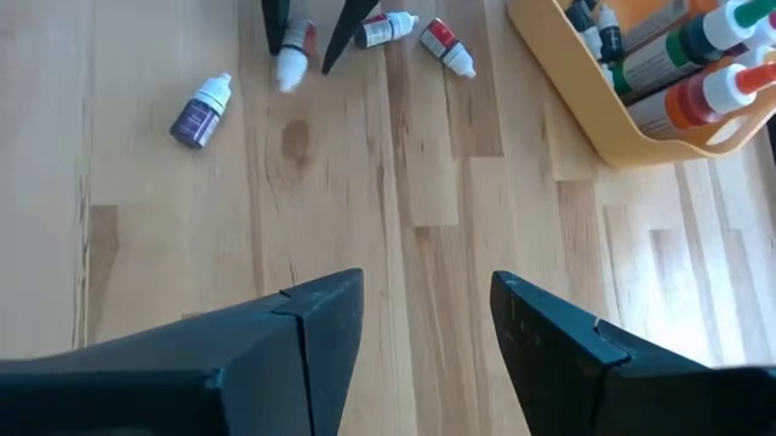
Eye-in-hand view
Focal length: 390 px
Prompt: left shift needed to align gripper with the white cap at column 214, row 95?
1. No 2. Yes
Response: 2

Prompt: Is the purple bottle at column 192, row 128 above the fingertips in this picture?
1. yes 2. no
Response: 1

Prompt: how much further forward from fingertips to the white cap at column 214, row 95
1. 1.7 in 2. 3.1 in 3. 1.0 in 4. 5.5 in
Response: 4

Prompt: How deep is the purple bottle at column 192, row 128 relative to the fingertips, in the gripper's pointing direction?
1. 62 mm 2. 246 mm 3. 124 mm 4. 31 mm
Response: 3

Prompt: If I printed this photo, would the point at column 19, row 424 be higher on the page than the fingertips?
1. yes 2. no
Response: 2

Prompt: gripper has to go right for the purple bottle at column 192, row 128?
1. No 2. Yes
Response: 1

